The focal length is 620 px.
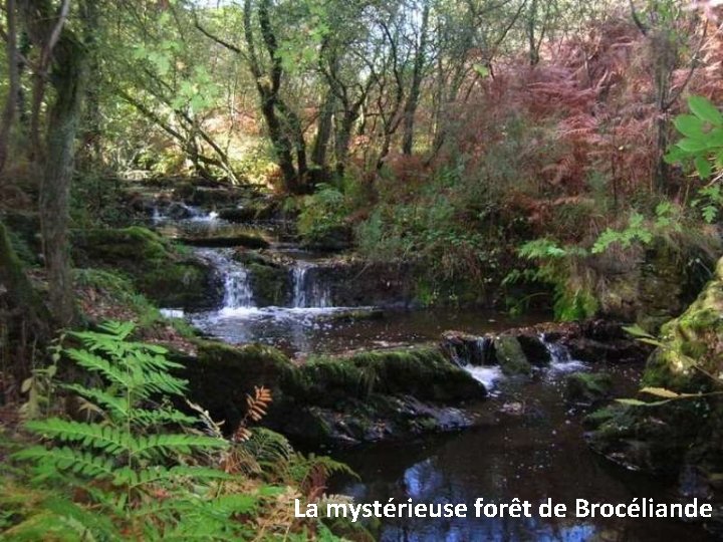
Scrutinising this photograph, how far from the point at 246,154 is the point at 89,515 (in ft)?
67.2

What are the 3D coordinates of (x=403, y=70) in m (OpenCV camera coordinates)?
(0.98, -4.69, 14.48)

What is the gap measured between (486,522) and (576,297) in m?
6.14

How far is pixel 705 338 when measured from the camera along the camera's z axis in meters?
6.02

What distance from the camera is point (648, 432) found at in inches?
234

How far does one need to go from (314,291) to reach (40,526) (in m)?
10.3

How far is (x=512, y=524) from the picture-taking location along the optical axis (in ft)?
16.3

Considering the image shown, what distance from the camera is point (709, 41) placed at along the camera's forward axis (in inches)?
394

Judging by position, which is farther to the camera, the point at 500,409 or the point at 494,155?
the point at 494,155

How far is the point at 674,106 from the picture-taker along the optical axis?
10.0 meters

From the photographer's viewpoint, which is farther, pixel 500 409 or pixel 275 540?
pixel 500 409

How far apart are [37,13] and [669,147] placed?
13.9 ft

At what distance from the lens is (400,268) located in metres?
11.9

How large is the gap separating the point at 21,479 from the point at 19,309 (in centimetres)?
237

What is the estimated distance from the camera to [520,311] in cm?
1116

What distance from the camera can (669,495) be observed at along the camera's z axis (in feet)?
17.7

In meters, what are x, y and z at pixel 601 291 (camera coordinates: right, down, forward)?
(3.93, 0.34, 10.09)

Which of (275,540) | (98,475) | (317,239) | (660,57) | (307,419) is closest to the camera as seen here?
(98,475)

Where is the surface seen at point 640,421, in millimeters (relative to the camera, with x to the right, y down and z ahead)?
(2717, 1464, 6027)

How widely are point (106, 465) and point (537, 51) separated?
16052 millimetres

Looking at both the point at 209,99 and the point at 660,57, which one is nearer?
the point at 209,99

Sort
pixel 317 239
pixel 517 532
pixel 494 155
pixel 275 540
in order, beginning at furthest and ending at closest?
pixel 317 239 → pixel 494 155 → pixel 517 532 → pixel 275 540

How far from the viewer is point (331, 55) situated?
13.9 m
